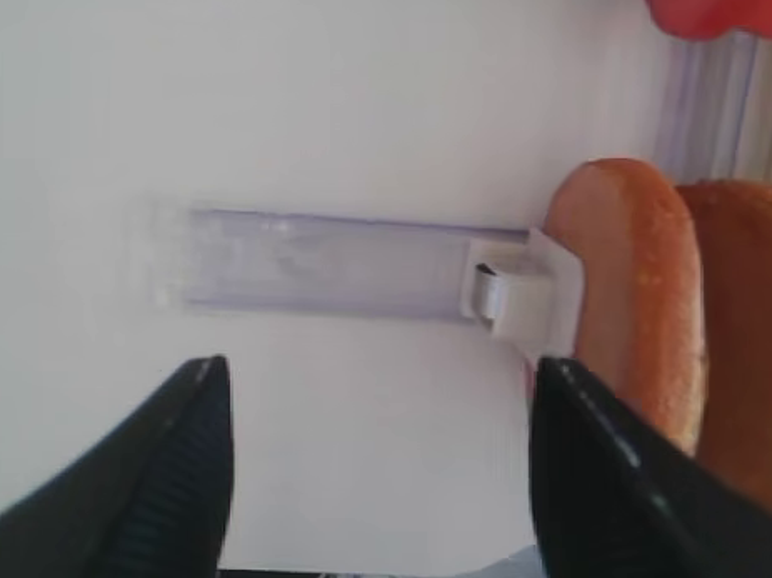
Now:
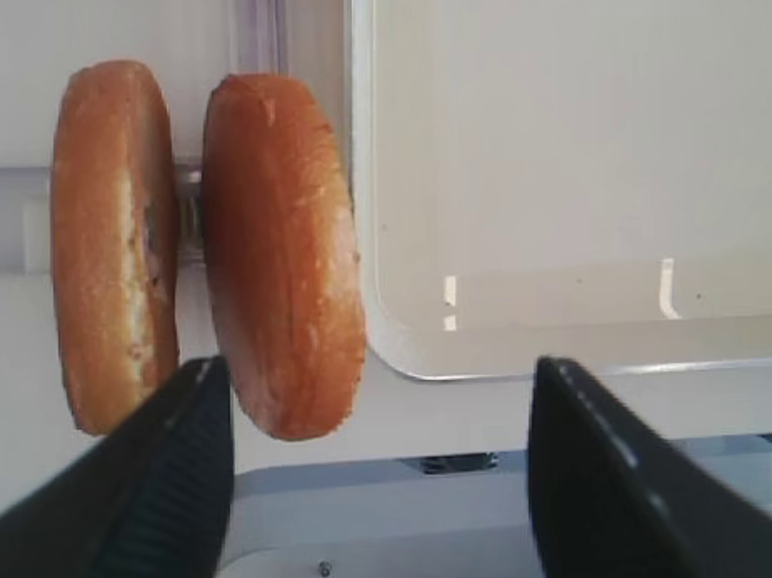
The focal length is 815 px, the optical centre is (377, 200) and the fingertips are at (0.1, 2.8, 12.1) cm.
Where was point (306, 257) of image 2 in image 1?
out of view
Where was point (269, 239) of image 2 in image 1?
out of view
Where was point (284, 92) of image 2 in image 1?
out of view
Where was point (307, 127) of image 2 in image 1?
out of view
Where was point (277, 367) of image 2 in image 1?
out of view
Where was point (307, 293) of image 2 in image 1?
out of view
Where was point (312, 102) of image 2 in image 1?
out of view
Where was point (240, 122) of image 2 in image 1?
[752, 236]
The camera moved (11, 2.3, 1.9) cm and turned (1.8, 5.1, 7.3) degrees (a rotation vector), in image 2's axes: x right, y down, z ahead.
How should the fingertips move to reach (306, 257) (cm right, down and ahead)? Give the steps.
Match in image 1: out of view, so can't triangulate
Depth ≈ 17.3 cm
Right of the camera = (x - centre x) · depth / focal length = (306 - 377) · 17.3 / 815 = -1.5 cm
Down from the camera = (y - centre y) · depth / focal length = (257 - 200) · 17.3 / 815 = 1.2 cm
Offset = (right, down, depth) - fingertips = (-1.5, 1.2, 17.3) - (0.1, 2.8, 12.1) = (-1.6, -1.6, 5.2) cm
If I closed now, would that point be between the fingertips? no
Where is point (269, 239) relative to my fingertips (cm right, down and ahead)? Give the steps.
Match in image 1: out of view, so can't triangulate
Depth ≈ 18.2 cm
Right of the camera = (x - centre x) · depth / focal length = (269 - 377) · 18.2 / 815 = -2.4 cm
Down from the camera = (y - centre y) · depth / focal length = (239 - 200) · 18.2 / 815 = 0.9 cm
Offset = (right, down, depth) - fingertips = (-2.4, 0.9, 18.2) - (0.1, 2.8, 12.1) = (-2.5, -1.9, 6.1) cm
If I closed now, would that point be between the fingertips? no
